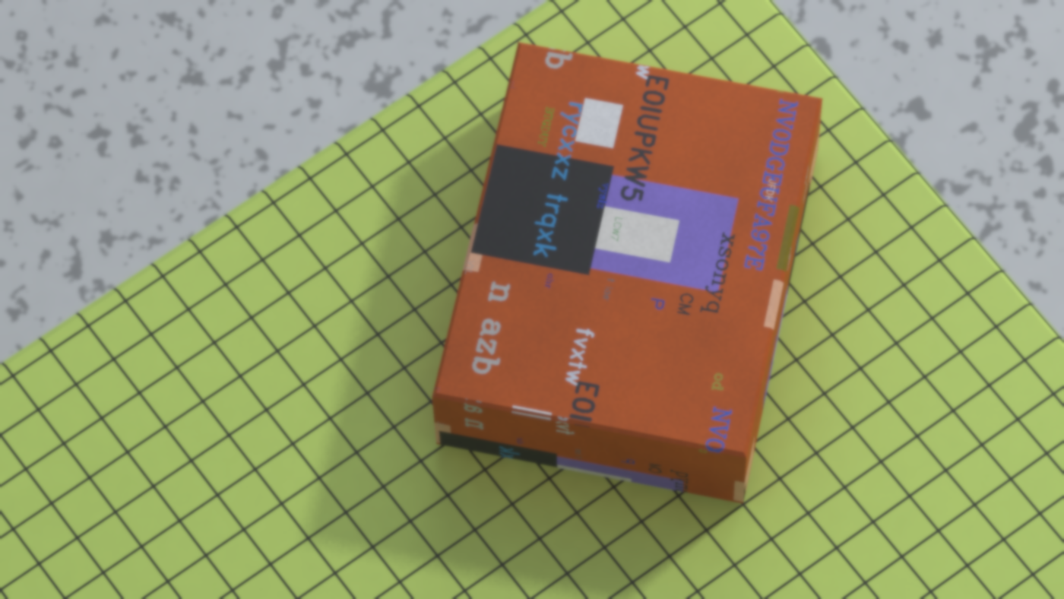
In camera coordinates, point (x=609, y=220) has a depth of 972 mm.
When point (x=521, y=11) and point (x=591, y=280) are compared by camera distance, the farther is point (x=521, y=11).
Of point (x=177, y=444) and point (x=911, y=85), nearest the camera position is point (x=177, y=444).
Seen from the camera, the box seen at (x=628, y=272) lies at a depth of 967 mm.
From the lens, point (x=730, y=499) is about 974 mm away.
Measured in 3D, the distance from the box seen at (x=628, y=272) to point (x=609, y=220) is 13 mm.
